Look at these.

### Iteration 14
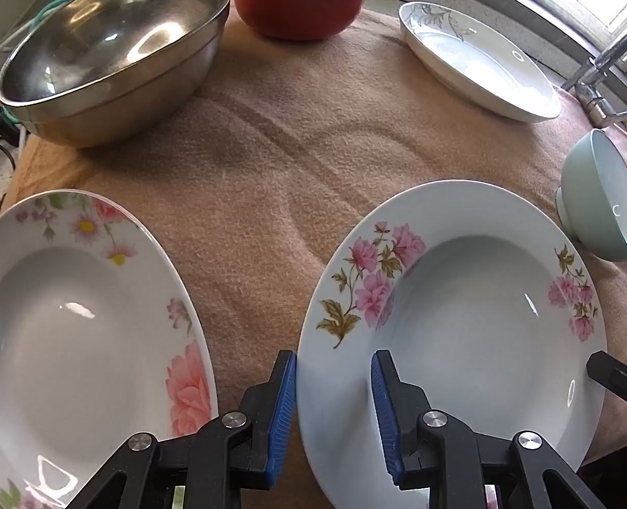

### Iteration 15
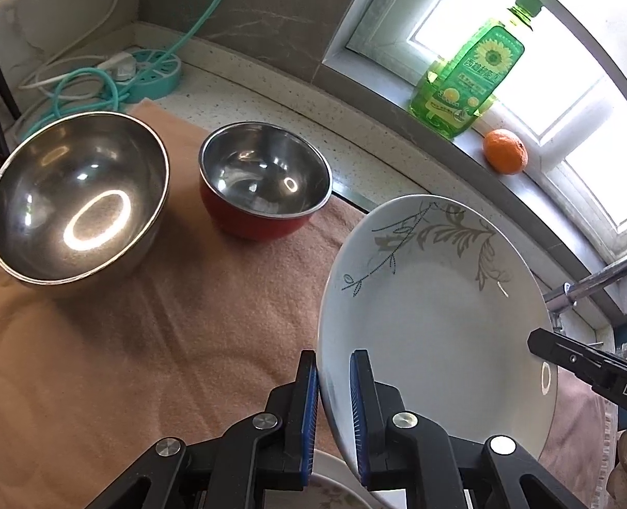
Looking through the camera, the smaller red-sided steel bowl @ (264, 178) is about 28.1cm away.
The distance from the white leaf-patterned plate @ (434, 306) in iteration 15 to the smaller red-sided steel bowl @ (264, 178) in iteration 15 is 18.7cm.
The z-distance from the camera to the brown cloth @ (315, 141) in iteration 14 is 18.0cm.
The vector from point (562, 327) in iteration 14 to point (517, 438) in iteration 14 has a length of 13.8cm.
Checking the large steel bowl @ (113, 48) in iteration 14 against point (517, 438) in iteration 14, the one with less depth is point (517, 438) in iteration 14.
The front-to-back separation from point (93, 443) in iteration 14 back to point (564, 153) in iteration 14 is 12.3cm.
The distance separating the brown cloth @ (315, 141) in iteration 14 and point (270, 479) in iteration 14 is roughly 16.9cm.
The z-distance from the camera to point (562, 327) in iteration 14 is 15.1cm.
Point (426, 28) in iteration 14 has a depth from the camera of 25.5cm.
